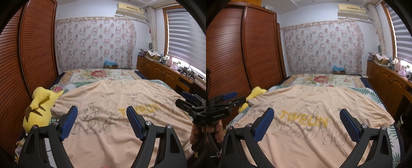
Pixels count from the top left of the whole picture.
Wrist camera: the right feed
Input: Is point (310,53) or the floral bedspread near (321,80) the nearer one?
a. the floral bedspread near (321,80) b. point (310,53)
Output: a
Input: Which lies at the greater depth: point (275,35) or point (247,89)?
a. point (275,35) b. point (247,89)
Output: a
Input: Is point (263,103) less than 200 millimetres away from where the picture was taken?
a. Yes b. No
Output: b
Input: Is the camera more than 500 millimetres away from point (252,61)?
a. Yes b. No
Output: a
